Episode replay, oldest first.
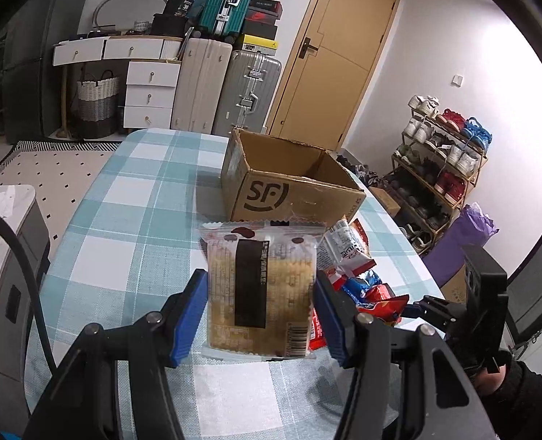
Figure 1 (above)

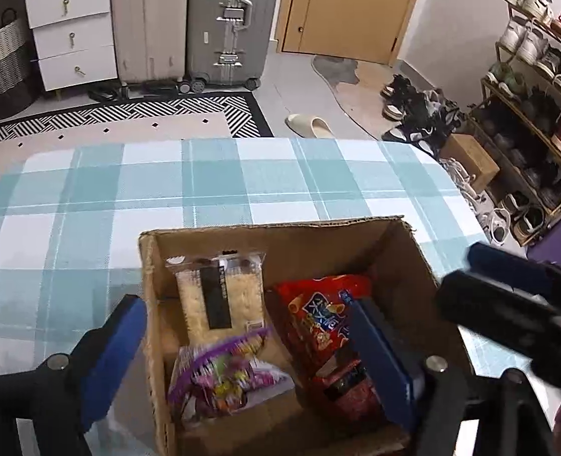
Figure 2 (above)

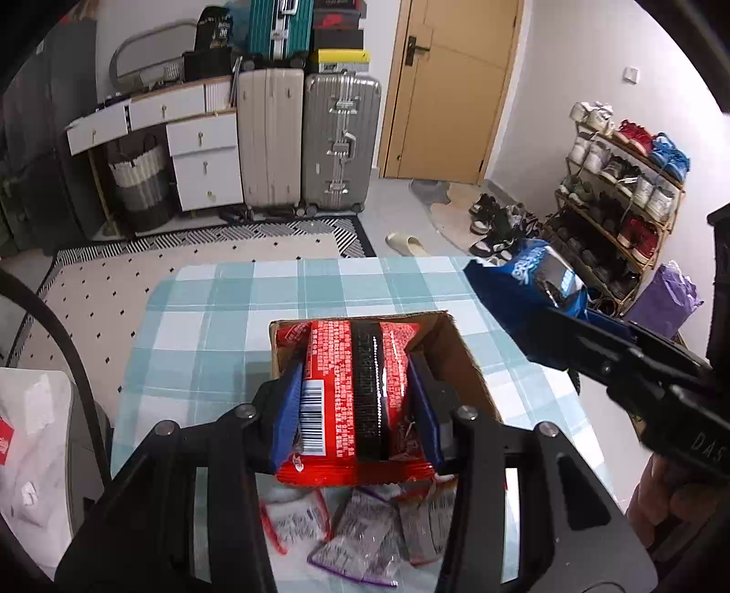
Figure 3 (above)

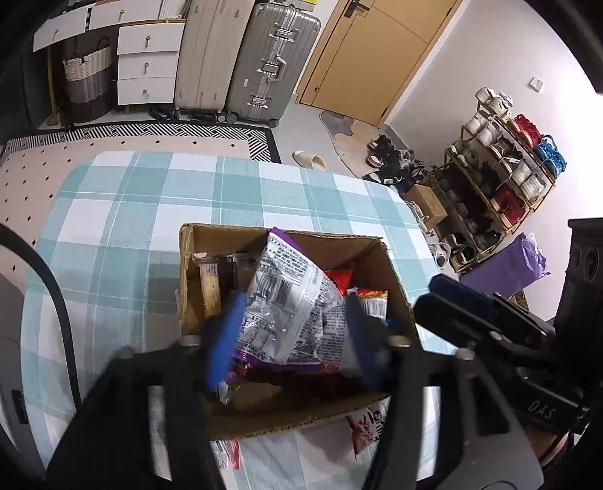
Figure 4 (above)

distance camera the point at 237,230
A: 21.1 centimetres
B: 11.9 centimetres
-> A
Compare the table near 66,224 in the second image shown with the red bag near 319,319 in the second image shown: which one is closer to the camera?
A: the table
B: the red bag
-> B
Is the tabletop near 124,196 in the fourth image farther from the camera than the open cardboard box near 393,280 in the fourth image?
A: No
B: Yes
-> B
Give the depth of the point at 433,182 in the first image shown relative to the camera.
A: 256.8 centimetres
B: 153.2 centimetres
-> B
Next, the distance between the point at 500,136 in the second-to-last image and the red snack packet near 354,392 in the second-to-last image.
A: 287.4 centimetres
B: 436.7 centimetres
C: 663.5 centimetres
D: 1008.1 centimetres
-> A
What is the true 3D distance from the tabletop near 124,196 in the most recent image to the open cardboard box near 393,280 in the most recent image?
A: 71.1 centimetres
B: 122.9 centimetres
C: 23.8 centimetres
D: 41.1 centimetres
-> D
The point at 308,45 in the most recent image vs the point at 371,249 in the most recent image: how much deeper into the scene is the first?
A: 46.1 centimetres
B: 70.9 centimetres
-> B
